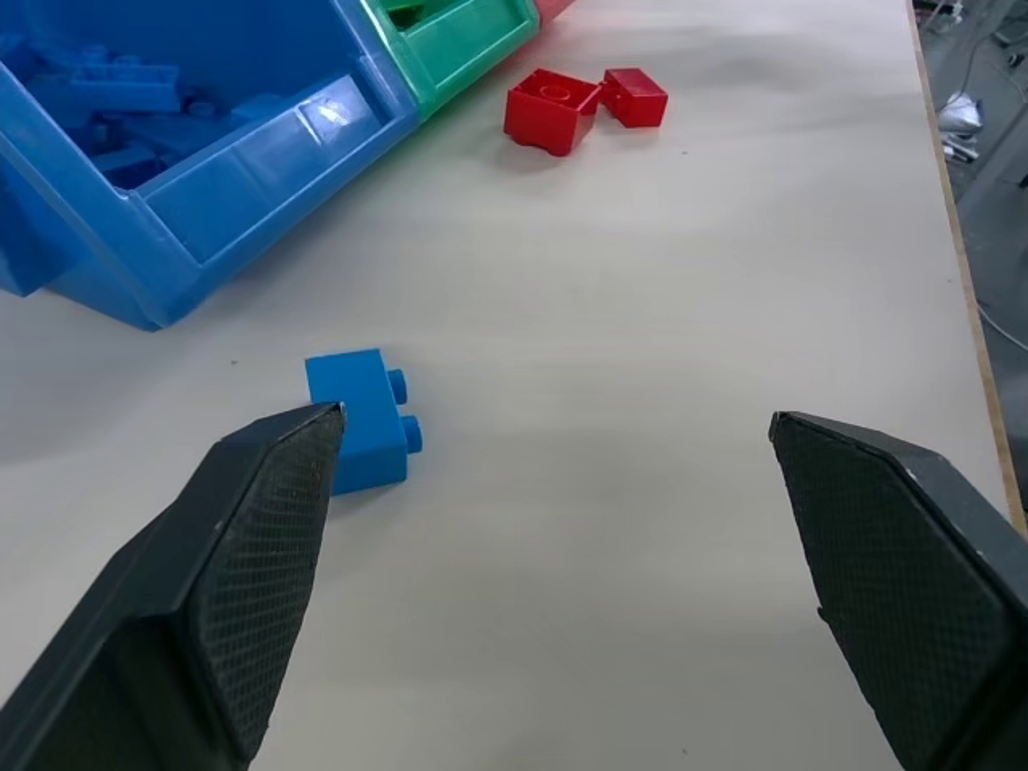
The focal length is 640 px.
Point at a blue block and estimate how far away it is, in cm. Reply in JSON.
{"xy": [363, 416], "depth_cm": 14.6}
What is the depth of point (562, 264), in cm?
22.2
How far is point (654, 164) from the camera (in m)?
0.276
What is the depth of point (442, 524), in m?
0.150
